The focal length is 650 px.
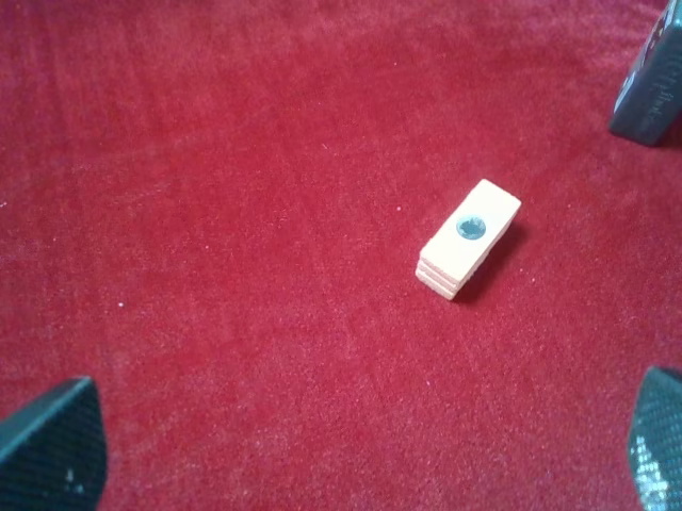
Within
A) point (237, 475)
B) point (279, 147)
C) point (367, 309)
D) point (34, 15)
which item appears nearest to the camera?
point (237, 475)

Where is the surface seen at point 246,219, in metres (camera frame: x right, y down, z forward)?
(-0.060, -0.021, 0.415)

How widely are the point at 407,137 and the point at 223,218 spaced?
0.449 ft

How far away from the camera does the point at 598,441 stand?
357 mm

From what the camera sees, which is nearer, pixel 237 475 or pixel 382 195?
pixel 237 475

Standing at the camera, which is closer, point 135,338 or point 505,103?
point 135,338

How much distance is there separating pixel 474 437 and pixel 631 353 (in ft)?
0.35

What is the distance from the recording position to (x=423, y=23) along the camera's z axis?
0.49m

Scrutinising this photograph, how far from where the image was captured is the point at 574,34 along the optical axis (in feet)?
1.60

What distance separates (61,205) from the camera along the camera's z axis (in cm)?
41.8

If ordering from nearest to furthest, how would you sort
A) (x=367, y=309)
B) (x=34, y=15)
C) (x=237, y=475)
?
(x=237, y=475)
(x=367, y=309)
(x=34, y=15)

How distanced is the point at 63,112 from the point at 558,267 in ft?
1.14

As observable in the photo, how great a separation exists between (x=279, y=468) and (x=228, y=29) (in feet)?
1.04

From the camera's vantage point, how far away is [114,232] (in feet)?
1.35

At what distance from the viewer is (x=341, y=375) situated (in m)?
0.37

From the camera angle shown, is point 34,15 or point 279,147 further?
point 34,15

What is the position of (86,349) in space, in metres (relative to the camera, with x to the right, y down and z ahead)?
(-0.146, 0.056, 0.377)

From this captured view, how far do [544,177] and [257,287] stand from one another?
0.663 feet

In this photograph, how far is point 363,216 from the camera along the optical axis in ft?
1.37

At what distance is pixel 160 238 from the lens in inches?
16.07

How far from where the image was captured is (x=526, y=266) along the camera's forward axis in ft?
1.32

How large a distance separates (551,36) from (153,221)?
1.043 feet

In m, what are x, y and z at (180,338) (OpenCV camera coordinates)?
(-0.094, 0.050, 0.380)
